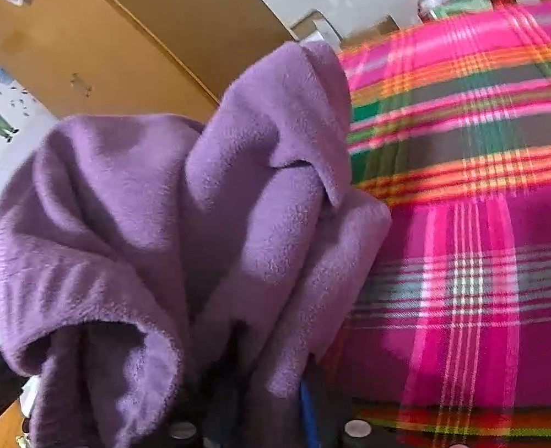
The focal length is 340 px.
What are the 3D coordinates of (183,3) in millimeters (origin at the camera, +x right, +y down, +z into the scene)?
(-280, -717, 886)

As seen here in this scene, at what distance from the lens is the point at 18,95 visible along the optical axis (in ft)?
3.82

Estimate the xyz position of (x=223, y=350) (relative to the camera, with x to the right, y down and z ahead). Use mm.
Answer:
(-18, 43, 109)

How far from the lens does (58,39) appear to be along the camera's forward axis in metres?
0.86

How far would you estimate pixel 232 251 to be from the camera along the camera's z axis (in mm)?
122

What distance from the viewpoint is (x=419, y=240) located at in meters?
0.16

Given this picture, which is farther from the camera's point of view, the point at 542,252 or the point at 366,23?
the point at 366,23

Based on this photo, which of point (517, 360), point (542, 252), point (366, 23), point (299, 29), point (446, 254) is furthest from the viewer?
point (299, 29)

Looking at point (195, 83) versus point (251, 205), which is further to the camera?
point (195, 83)

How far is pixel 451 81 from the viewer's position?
0.24 meters

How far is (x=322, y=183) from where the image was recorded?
0.413 ft

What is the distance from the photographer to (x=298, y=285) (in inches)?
4.62

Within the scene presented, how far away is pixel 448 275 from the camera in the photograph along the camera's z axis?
0.14m

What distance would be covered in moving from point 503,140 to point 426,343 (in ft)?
0.45

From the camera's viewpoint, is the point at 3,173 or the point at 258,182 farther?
the point at 3,173

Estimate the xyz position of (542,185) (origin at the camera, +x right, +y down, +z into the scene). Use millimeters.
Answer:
(135, -26, 133)

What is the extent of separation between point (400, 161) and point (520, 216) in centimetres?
9.4

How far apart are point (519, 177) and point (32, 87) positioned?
1682mm

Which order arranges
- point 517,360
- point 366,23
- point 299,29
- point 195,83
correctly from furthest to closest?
point 299,29 → point 366,23 → point 195,83 → point 517,360

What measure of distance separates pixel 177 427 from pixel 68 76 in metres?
1.36

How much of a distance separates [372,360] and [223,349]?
66 millimetres

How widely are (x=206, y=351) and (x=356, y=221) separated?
0.07 m

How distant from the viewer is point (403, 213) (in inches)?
7.06
